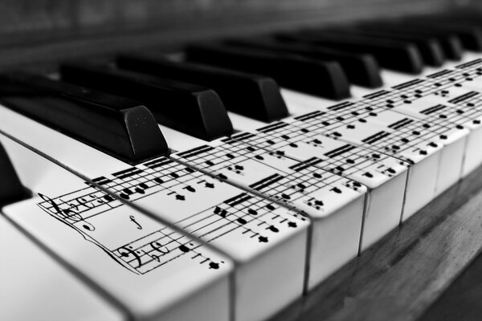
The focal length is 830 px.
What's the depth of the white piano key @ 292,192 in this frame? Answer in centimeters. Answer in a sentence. The distance between the lens and the white piano key @ 292,192 is 19.8 cm.
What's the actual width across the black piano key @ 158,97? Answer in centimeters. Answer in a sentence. The black piano key @ 158,97 has a width of 1.1 cm.
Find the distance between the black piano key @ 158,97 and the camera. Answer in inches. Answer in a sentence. Measured from the camera, the black piano key @ 158,97 is 10.0 in away.
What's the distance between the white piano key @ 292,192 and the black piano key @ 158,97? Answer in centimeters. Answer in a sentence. The Euclidean distance from the white piano key @ 292,192 to the black piano key @ 158,97 measures 7.2 cm.
